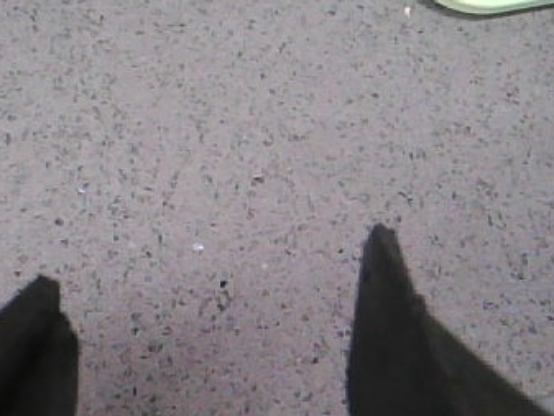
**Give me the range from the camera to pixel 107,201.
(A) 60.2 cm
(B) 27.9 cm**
(B) 27.9 cm

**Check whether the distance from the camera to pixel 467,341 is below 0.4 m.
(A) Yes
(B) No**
(A) Yes

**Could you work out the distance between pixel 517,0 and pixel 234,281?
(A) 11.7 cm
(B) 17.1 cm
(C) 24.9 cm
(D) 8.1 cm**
(B) 17.1 cm

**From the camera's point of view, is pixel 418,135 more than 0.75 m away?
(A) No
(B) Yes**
(A) No

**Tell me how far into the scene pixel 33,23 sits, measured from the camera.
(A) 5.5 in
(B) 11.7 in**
(B) 11.7 in

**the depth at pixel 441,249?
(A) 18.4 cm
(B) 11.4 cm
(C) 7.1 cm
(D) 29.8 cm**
(D) 29.8 cm

